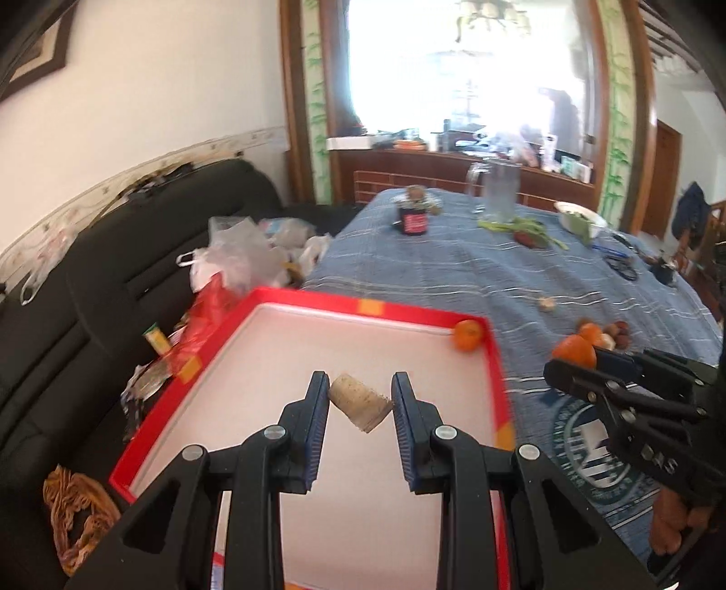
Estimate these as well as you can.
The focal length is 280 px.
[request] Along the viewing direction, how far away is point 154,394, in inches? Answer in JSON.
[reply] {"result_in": 22.9}
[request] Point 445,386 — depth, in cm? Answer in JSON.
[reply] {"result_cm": 23.0}
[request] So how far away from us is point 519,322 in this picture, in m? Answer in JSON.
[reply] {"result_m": 0.288}
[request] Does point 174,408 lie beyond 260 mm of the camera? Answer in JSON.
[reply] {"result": false}
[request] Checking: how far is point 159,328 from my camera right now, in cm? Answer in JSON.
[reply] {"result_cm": 73.4}
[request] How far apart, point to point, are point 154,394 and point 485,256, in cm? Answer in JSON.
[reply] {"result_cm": 84.2}
